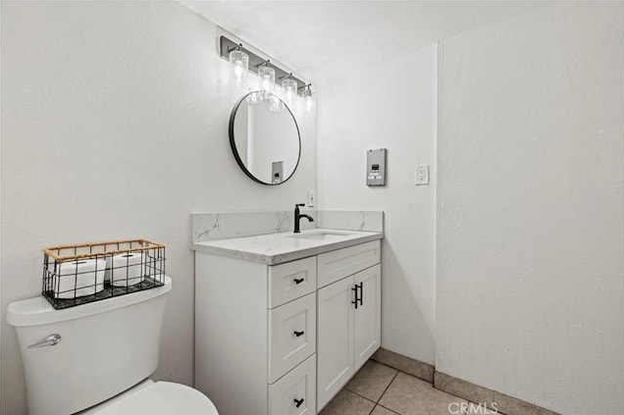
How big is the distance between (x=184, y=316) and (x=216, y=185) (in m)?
0.68

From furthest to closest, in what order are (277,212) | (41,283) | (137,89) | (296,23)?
(277,212), (296,23), (137,89), (41,283)

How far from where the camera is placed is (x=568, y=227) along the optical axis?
4.48 ft

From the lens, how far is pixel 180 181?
4.63ft

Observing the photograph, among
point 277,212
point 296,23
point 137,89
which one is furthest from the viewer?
point 277,212

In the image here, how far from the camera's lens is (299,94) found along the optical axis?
2.12 meters

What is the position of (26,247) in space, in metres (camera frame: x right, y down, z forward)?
(-0.97, 0.14, 0.98)

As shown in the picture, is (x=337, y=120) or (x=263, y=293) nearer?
(x=263, y=293)

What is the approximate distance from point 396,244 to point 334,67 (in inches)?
51.8

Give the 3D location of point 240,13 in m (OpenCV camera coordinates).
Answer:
(-0.36, -1.00, 1.48)

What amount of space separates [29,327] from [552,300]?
2.07 m

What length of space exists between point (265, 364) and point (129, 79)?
1.31 meters

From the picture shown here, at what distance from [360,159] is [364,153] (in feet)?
0.17

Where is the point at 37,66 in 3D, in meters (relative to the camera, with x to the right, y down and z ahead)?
(-0.96, -0.49, 1.01)

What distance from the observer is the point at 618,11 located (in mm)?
1268

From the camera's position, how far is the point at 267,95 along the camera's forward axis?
1.80 m

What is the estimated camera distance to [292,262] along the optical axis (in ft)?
3.94

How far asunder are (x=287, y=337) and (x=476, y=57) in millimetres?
1763

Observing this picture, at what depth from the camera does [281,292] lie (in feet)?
3.75

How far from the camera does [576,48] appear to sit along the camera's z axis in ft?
4.44

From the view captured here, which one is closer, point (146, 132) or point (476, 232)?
point (146, 132)

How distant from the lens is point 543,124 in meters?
1.42

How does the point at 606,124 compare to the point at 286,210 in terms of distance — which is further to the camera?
the point at 286,210
